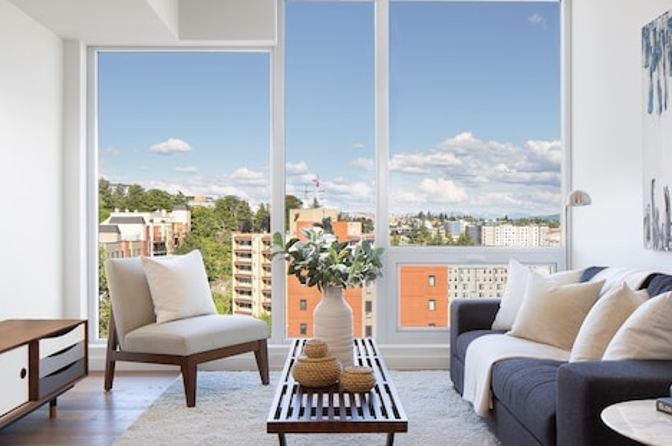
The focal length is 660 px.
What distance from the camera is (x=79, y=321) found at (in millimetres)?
3888

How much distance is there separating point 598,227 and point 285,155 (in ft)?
7.67

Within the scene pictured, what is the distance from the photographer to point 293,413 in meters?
2.49

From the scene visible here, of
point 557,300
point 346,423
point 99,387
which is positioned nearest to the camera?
point 346,423

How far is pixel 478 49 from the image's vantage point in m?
5.18

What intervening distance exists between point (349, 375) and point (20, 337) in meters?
1.74

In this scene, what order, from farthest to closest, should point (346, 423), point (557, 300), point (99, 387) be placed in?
1. point (99, 387)
2. point (557, 300)
3. point (346, 423)

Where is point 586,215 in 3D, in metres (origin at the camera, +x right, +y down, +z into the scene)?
(1.81, -0.05, 4.83)

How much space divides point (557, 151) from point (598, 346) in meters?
2.77

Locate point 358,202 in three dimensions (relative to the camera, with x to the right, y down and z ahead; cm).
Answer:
(17, -16, 516)

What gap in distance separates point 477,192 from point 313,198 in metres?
1.28

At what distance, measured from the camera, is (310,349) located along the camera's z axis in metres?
2.95

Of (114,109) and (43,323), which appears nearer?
(43,323)

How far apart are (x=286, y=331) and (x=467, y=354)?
6.03 feet

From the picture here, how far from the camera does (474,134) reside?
5.17 meters

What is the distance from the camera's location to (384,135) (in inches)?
202

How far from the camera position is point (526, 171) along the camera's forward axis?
519 centimetres

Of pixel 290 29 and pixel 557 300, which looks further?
pixel 290 29

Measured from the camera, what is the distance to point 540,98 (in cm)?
519

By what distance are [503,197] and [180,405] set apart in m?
2.88

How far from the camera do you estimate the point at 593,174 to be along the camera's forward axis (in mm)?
4671

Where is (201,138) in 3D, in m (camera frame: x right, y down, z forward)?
(-1.06, -0.67, 5.18)

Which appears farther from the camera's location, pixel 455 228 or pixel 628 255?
pixel 455 228
